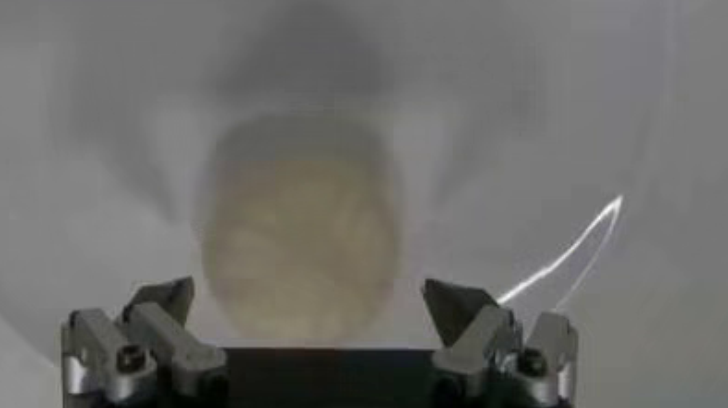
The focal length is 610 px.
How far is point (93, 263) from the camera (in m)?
0.260
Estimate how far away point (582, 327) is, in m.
0.290
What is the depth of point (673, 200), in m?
0.288
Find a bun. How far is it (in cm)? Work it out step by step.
Position in the image: (300, 229)
Endpoints: (204, 250), (396, 250)
Span in the image = 396 − 204 = 192 px
Actual span ≈ 8.5 cm
Depth = focal length × actual span ÷ span in the image = 610 × 8.5 ÷ 192 = 27.0 cm
